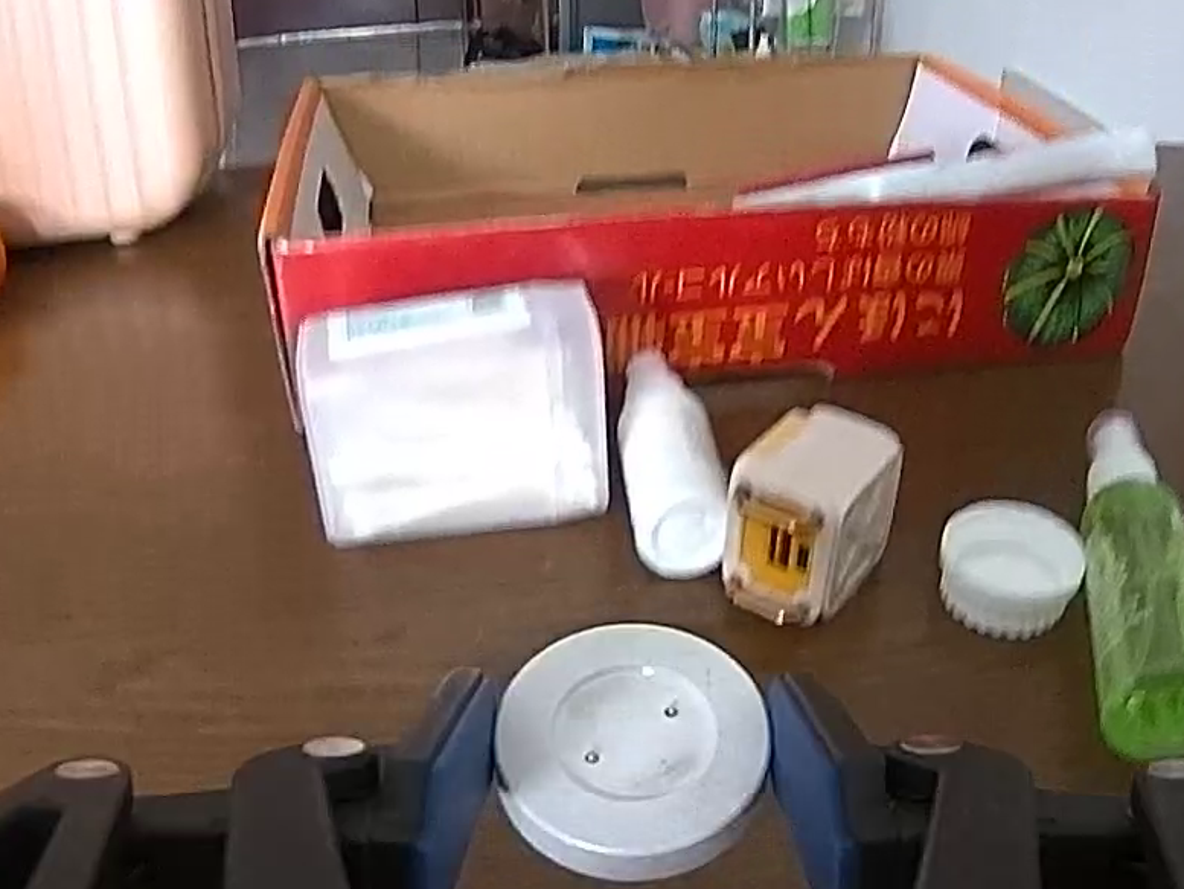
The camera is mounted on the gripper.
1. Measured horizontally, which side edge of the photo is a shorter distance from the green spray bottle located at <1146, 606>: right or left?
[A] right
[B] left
A
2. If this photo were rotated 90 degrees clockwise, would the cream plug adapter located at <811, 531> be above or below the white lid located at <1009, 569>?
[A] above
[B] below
A
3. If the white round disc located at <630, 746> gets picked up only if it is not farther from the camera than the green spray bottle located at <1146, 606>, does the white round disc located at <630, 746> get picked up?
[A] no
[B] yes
B
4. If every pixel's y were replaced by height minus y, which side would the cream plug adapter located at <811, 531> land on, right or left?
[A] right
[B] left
A
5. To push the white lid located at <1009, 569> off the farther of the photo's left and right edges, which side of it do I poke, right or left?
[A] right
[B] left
A
